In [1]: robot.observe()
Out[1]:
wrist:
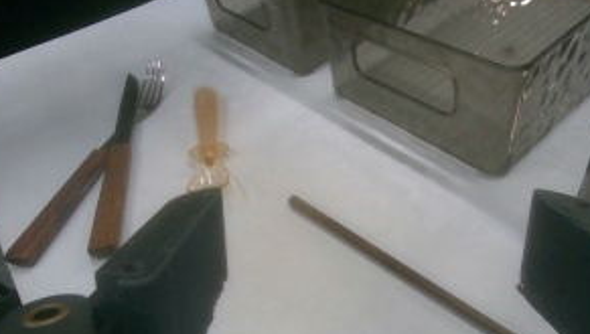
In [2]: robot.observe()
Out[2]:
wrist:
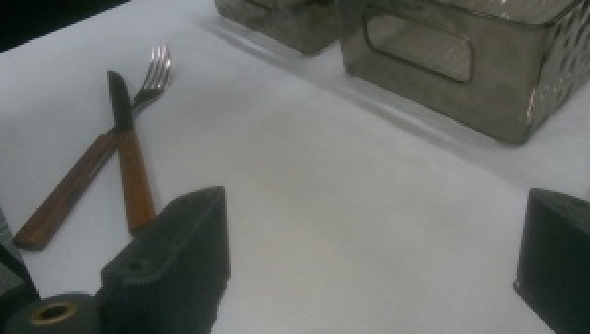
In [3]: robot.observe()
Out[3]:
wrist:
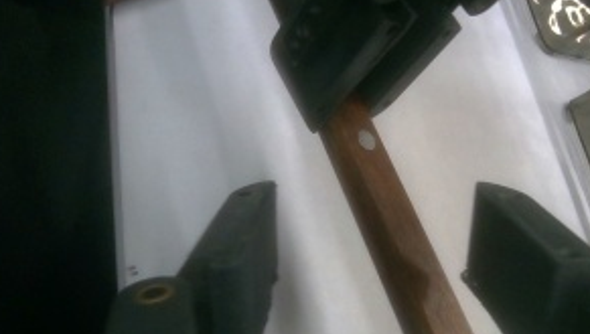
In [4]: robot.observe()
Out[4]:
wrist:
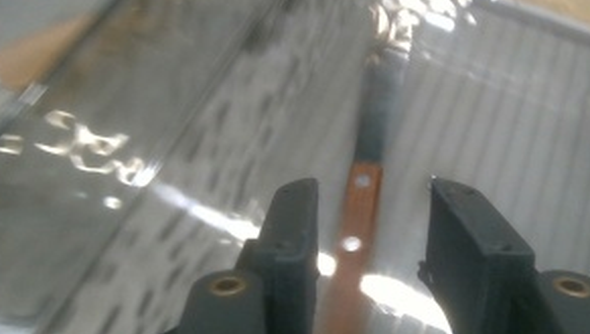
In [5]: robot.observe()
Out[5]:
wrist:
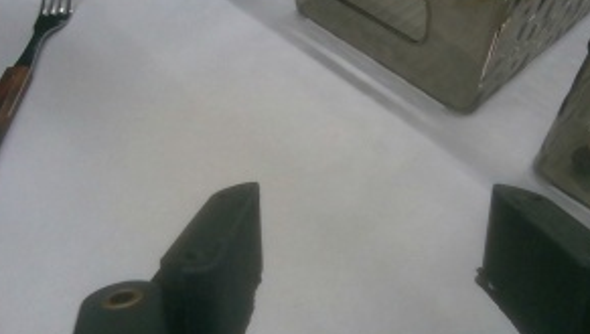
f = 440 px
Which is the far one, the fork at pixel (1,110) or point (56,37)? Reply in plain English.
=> For the fork at pixel (1,110) versus point (56,37), the deeper object is point (56,37).
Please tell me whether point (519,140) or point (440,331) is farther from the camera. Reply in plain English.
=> Of point (519,140) and point (440,331), the one farther from the camera is point (519,140).
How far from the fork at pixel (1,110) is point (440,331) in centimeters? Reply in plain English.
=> The distance of point (440,331) from the fork at pixel (1,110) is about 27.1 cm.
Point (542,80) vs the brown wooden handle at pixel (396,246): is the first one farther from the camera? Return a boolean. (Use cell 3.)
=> true
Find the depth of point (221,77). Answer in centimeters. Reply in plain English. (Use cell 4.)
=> The camera is separated from point (221,77) by 22.2 cm.
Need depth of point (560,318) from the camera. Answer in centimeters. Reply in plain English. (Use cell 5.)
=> The distance from the camera to point (560,318) is 7.0 cm.
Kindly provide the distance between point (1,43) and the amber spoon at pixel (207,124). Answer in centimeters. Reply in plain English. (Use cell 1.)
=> The real-world distance between point (1,43) and the amber spoon at pixel (207,124) is approximately 98.7 cm.
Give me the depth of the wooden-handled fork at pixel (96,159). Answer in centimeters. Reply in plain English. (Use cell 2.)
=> The picture puts the wooden-handled fork at pixel (96,159) at a depth of 31.1 cm.
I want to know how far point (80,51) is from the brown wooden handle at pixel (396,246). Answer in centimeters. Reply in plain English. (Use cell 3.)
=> The distance of point (80,51) from the brown wooden handle at pixel (396,246) is about 11.4 cm.
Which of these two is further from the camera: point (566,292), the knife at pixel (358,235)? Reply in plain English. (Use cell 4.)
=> Given point (566,292) and the knife at pixel (358,235), the farther one from the lens is the knife at pixel (358,235).
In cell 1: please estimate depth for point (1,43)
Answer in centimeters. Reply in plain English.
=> As far as I can tell, point (1,43) is 107.3 cm from the camera.
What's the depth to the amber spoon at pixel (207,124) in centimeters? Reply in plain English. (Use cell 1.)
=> The distance between the camera and the amber spoon at pixel (207,124) comes out to 33.3 cm.
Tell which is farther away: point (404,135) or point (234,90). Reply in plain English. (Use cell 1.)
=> Of point (404,135) and point (234,90), the camera is farther from point (234,90).
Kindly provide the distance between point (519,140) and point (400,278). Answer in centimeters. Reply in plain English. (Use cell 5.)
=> A straight line from point (519,140) to point (400,278) would be 10.5 cm long.
